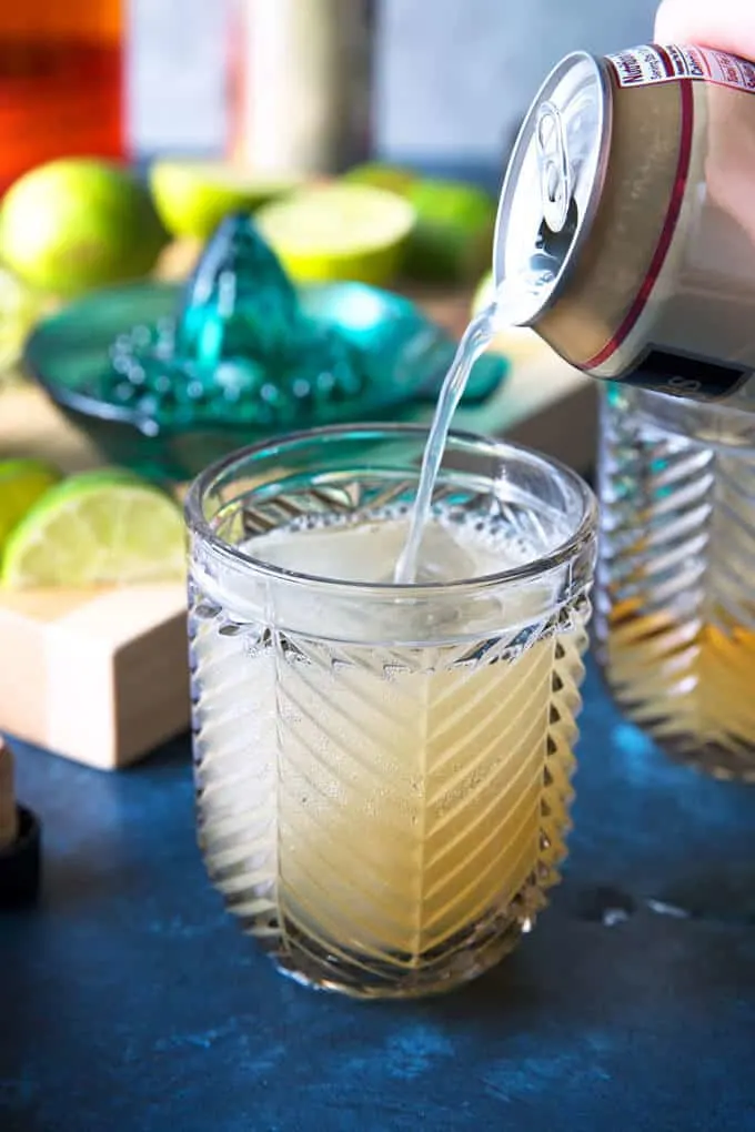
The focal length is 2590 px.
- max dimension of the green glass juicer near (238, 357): 14 centimeters.
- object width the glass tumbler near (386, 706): 8 centimeters.
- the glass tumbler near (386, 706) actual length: 12 centimeters.
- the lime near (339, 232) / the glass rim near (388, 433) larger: The glass rim.
